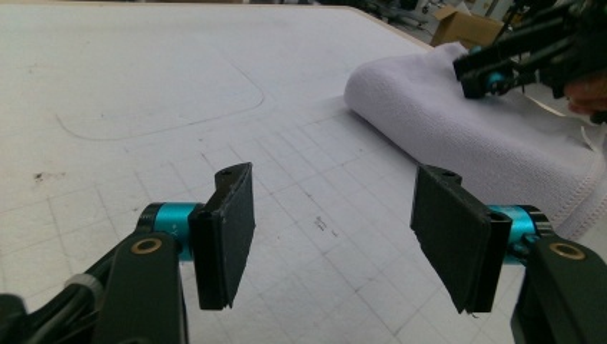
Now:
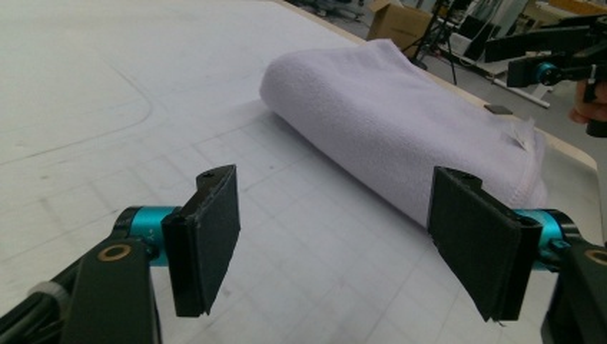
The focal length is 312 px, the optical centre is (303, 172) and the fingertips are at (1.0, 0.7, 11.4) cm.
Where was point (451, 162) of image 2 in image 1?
[515, 158]
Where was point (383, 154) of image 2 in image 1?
[451, 152]
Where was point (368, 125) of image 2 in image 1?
[436, 127]
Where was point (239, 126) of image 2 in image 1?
[333, 116]
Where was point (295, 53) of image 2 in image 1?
[371, 63]
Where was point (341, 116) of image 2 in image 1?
[412, 120]
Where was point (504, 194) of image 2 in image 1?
[568, 186]
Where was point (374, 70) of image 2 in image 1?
[442, 74]
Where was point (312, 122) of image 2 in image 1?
[388, 125]
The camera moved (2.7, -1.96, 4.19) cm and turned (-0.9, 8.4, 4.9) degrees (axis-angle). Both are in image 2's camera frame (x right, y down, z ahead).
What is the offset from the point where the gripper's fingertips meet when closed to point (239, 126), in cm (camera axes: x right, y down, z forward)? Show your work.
In image 1: (333, 116)
Lens distortion: small
Corrected for the turn = (333, 116) rotated by (0.9, -8.4, -4.9) degrees = (282, 111)
Shift in x = 282 - 239 = 43 px
Pixels from centre = 282 - 303 = -21 px
Depth = (focal length * move right - pixels from centre * move ahead) / shift = (312 * 2.7 - (-21) * 4.19) / 43 = (842.4 - (-87.99)) / 43 = 930.39 / 43 = 21.6 cm
Right of the camera = (x - centre x) * depth / focal length = (239 - 303) * 21.6 / 312 = -4.4 cm
Down from the camera = (y - centre y) * depth / focal length = (126 - 172) * 21.6 / 312 = -3.2 cm
From the fingertips = (right, down, depth) - fingertips = (-4.4, -3.2, 21.6) - (1.0, 0.7, 11.4) = (-5.4, -3.9, 10.2) cm
Would the fingertips close on that exact spot? no
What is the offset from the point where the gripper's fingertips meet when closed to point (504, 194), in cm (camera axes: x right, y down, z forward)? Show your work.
In image 1: (568, 186)
Lens distortion: small
Corrected for the turn = (568, 186) rotated by (0.9, -8.4, -4.9) degrees = (498, 161)
Shift in y = 161 - 194 = -33 px
Pixels from centre = 161 - 172 = -11 px
Depth = (focal length * move down - pixels from centre * move ahead) / shift = (312 * (-1.96) - (-11) * 4.19) / (-33) = (-611.52 - (-46.09)) / (-33) = -565.43 / (-33) = 17.1 cm
Right of the camera = (x - centre x) * depth / focal length = (504 - 303) * 17.1 / 312 = 11.0 cm
Down from the camera = (y - centre y) * depth / focal length = (194 - 172) * 17.1 / 312 = 1.2 cm
From the fingertips = (right, down, depth) - fingertips = (11.0, 1.2, 17.1) - (1.0, 0.7, 11.4) = (10.0, 0.5, 5.7) cm
Would the fingertips close on that exact spot? no
